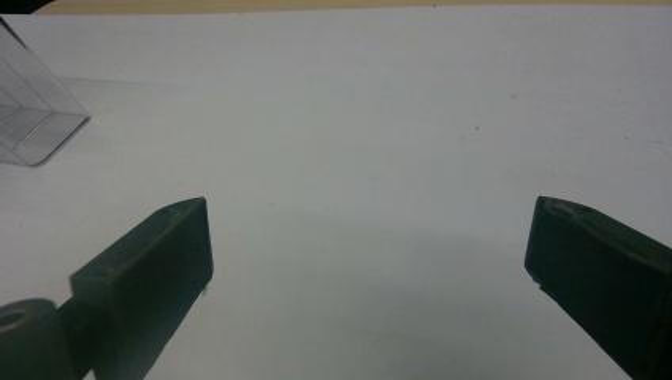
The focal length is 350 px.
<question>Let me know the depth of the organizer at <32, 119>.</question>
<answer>Roughly 24.7 cm.</answer>
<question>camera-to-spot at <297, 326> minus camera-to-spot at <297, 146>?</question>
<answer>Roughly -7.2 cm.</answer>
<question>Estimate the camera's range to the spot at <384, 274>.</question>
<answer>Roughly 16.3 cm.</answer>
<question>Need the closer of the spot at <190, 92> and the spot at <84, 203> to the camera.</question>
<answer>The spot at <84, 203>.</answer>
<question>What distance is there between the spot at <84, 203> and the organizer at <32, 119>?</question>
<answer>Roughly 8.5 cm.</answer>
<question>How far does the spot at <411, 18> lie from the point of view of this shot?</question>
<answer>Roughly 30.2 cm.</answer>
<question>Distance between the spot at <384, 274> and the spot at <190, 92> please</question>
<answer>Roughly 22.4 cm.</answer>
